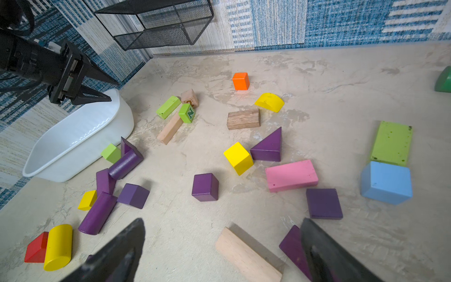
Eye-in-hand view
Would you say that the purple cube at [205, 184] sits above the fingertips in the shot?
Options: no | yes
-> yes
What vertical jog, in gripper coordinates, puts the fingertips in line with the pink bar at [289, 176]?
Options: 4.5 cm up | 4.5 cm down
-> 4.5 cm down
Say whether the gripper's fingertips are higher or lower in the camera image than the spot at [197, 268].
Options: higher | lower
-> higher
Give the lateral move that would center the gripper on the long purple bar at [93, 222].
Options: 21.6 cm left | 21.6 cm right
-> 21.6 cm left
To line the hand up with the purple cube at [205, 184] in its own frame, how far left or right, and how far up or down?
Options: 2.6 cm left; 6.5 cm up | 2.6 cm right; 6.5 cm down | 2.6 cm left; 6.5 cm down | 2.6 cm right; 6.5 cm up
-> 2.6 cm left; 6.5 cm down
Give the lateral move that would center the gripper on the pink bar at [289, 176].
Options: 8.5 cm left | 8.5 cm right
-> 8.5 cm right
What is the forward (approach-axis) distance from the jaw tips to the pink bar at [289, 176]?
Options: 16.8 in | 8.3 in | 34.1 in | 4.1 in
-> 4.1 in
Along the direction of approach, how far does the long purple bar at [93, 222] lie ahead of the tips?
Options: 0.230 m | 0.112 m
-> 0.112 m
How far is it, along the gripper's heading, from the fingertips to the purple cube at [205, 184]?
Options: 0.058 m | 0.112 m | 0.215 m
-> 0.112 m
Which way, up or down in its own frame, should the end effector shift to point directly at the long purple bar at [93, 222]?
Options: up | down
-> down
